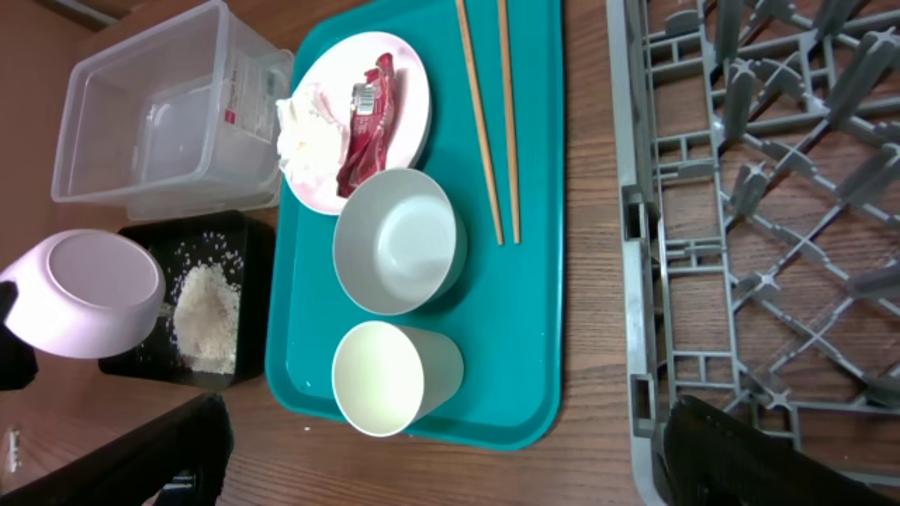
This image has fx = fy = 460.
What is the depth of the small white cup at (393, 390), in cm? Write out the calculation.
True size: about 7.4 cm
Endpoints: (385, 437), (406, 326)
Size in pixels = sqrt((406 - 385)^2 + (437 - 326)^2) = 113 px
Depth = focal length * true size / size in pixels = 460 * 7.4 / 113 = 30.1 cm
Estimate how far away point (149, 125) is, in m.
0.657
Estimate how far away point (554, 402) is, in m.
0.319
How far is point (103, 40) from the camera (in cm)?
80.4
